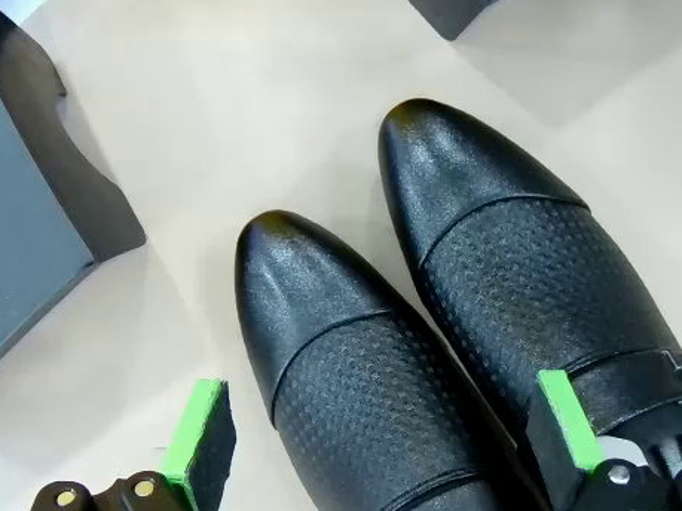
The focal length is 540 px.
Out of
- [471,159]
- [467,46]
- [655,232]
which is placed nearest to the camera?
[471,159]

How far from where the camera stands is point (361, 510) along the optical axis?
0.590 feet

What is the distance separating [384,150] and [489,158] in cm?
4.9

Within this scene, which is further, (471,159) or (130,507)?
(471,159)

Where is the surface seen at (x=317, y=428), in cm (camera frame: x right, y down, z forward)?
(-1.0, 6.7, 20.2)

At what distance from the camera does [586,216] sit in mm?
209

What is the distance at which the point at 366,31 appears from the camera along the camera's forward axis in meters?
0.27

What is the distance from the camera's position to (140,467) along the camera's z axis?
0.27 meters

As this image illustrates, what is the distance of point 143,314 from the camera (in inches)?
10.90

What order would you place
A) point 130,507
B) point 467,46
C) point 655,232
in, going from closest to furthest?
point 130,507 → point 655,232 → point 467,46

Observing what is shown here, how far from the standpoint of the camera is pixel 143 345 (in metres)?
0.28

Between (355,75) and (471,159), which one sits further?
(355,75)

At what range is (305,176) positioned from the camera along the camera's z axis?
0.878 feet

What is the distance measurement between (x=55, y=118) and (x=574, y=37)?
284 millimetres

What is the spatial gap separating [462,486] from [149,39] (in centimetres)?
28.8

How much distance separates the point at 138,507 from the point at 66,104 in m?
0.29

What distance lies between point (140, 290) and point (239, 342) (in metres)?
0.06

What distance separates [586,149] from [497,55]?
0.218ft

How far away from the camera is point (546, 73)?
0.821 ft

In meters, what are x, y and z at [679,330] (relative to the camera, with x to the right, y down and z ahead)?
(0.166, 0.039, 0.228)

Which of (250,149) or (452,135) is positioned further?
(250,149)

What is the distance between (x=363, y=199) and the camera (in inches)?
10.28

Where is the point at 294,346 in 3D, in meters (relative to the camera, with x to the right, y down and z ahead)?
(-0.019, 0.037, 0.215)
